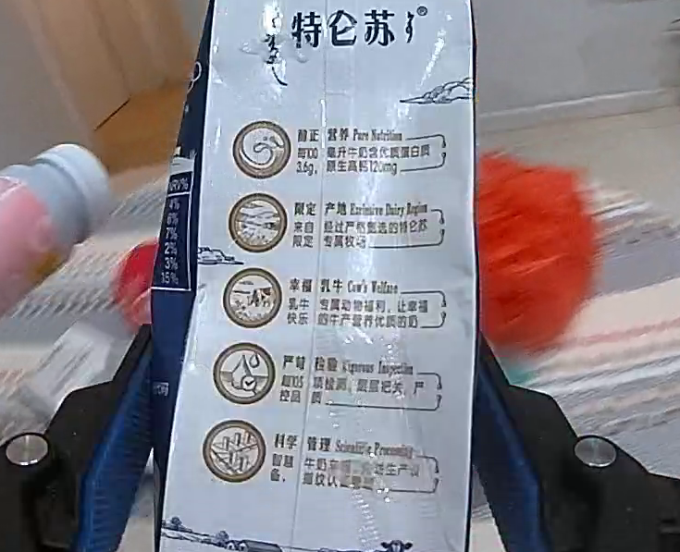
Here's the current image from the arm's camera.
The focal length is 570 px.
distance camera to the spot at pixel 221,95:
9.5 centimetres
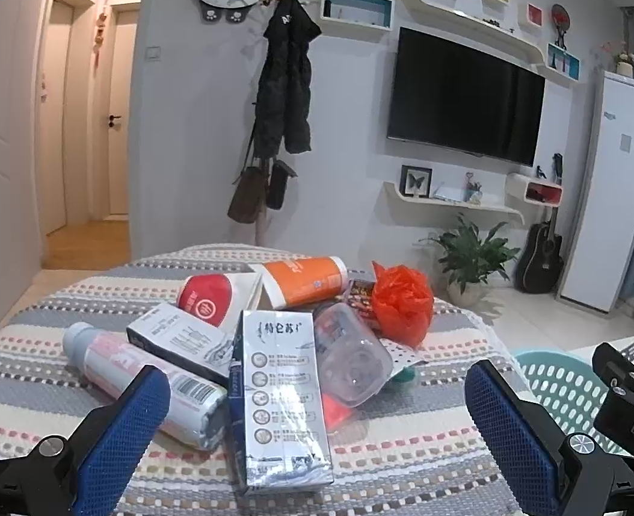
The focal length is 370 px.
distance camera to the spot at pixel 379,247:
219.6 centimetres
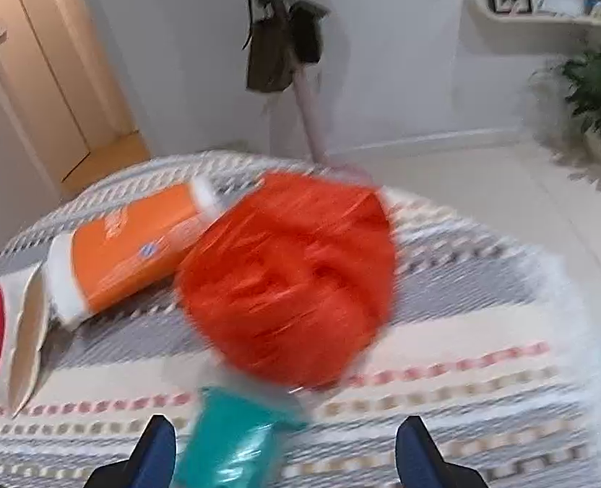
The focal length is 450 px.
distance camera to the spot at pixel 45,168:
232.4 centimetres
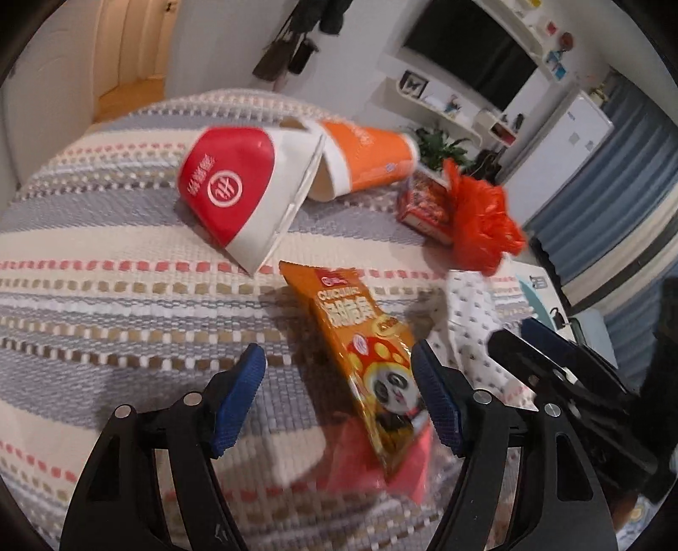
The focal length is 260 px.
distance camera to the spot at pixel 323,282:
14.2 centimetres
